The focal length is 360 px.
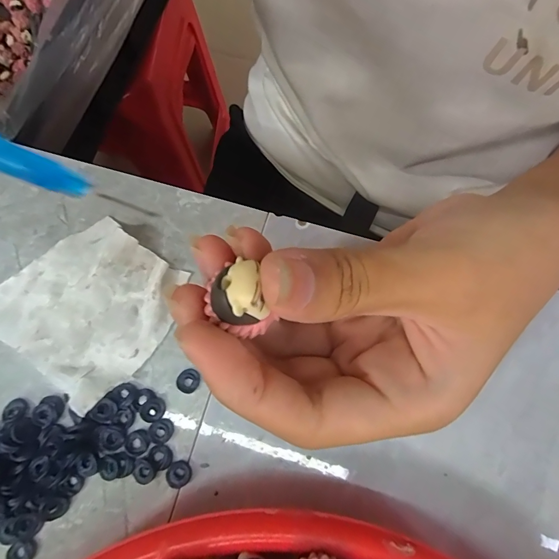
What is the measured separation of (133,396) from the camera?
0.14 metres

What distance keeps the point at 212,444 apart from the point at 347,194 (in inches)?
9.22

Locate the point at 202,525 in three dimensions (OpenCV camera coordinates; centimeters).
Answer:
(-2.4, 7.5, 11.1)

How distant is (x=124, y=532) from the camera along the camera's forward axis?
0.435ft

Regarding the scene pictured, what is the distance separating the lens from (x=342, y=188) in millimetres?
313

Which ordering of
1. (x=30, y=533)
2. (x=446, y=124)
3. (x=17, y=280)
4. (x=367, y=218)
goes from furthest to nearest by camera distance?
(x=367, y=218) > (x=446, y=124) > (x=17, y=280) > (x=30, y=533)

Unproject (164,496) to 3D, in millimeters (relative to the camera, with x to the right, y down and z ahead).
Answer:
(-43, 82, 136)

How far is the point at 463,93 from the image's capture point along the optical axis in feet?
0.60

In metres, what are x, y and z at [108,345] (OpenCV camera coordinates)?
(-0.069, 0.027, 0.146)

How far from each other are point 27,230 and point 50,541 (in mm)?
124

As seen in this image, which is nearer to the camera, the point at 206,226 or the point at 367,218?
the point at 206,226

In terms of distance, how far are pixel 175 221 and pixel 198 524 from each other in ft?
0.38

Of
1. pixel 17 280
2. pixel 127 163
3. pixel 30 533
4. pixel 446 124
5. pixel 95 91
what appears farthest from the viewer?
pixel 127 163

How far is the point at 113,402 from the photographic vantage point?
5.54 inches

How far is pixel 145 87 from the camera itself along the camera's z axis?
511 mm

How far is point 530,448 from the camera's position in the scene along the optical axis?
0.472ft

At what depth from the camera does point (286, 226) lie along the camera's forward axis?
165 millimetres

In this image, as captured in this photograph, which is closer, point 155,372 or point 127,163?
point 155,372

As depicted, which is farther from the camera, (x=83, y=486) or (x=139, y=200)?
(x=139, y=200)

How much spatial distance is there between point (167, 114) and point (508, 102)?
513 mm

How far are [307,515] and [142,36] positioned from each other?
575 millimetres

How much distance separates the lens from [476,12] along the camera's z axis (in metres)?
0.15
